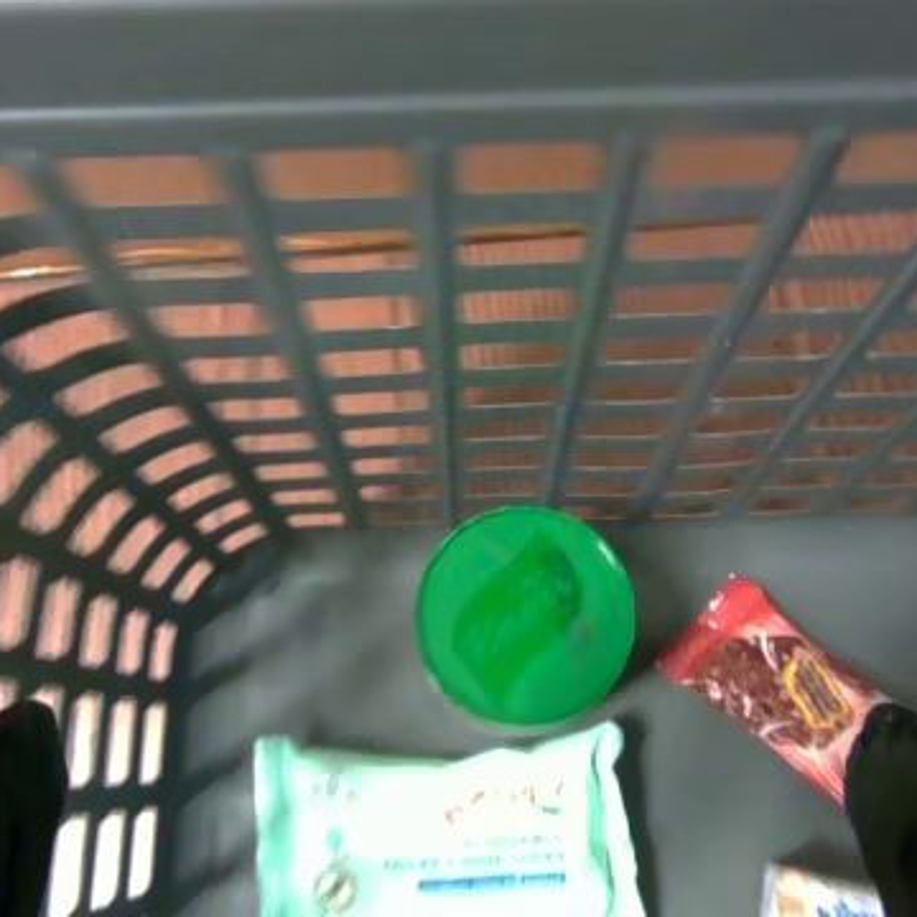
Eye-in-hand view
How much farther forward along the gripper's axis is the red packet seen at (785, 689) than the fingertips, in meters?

0.161 meters

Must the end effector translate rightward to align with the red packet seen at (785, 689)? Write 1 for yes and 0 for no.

1

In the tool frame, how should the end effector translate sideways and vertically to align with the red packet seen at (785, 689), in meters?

right 0.122 meters and down 0.134 meters

